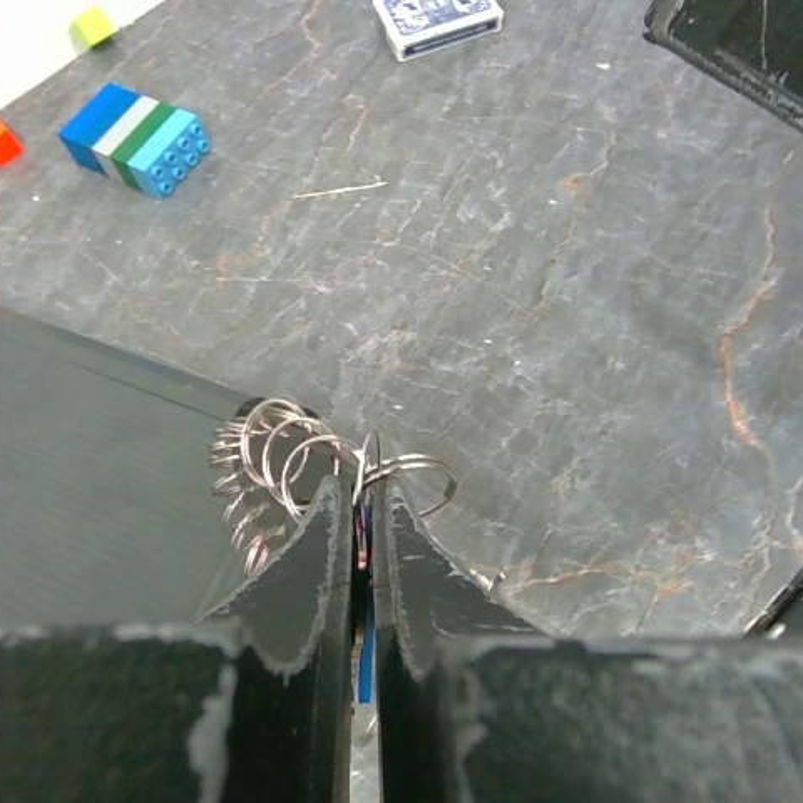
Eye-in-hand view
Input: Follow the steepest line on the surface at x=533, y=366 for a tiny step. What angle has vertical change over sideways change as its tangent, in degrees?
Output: 0
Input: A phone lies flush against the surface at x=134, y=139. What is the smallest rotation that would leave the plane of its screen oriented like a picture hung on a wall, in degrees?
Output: 90
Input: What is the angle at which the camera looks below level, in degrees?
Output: 63
